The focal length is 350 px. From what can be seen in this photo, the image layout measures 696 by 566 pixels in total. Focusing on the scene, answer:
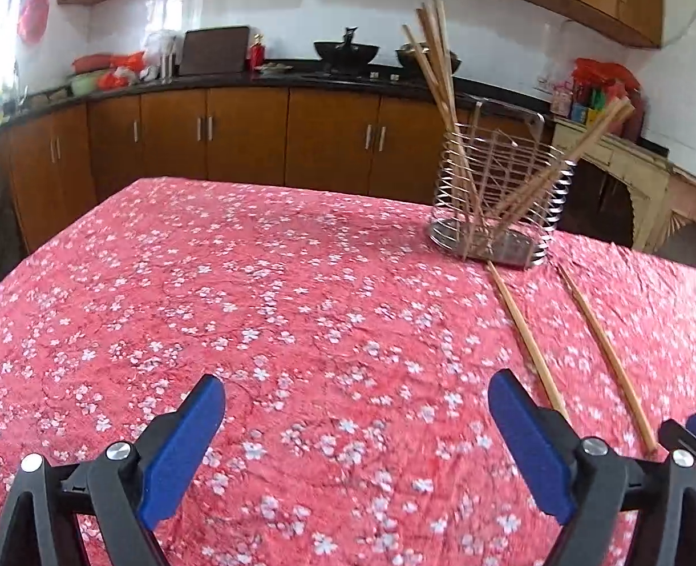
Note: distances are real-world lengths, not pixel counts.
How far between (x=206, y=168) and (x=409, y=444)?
1583mm

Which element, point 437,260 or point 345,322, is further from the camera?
point 437,260

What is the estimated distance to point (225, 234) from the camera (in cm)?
35.2

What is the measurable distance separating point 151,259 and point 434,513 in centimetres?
30.8

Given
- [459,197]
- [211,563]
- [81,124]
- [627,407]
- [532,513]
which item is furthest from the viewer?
[81,124]

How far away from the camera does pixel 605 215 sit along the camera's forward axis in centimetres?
124.4

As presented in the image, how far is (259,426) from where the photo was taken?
176mm

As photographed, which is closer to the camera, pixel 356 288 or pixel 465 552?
pixel 465 552

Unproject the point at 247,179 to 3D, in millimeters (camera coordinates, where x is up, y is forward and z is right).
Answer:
(462, 1493, -451)

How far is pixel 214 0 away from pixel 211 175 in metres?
1.145

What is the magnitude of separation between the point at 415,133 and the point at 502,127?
377mm

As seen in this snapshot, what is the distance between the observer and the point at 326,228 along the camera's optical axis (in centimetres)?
38.6

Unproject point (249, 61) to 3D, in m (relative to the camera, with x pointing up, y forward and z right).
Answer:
(1.209, 1.609, -0.550)

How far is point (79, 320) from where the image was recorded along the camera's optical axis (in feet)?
0.709

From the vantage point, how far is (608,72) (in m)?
1.294

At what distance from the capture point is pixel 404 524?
0.136 m

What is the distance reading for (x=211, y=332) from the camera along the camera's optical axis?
0.762 ft

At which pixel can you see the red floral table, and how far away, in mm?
(245, 308), 257 mm

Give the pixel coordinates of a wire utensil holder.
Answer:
(496, 193)
